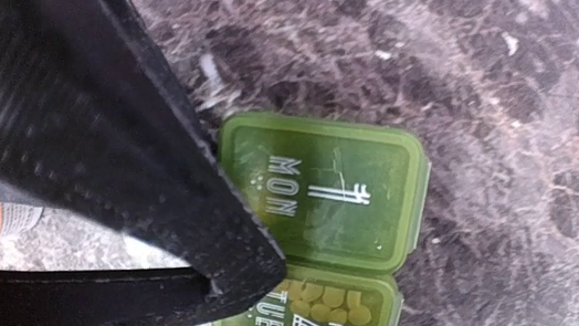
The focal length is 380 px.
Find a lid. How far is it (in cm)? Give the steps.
Position in the image: (335, 188)
Edge pixels: (311, 262), (329, 121)
Size in the image = sqrt((329 - 311)^2 + (262 - 121)^2) = 142 px
Actual size ≈ 2.8 cm
Distance from the camera = focal length * actual size / size in the image = 380 * 2.8 / 142 = 7.5 cm
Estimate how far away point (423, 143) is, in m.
0.092
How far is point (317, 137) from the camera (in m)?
0.070
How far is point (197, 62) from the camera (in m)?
0.099
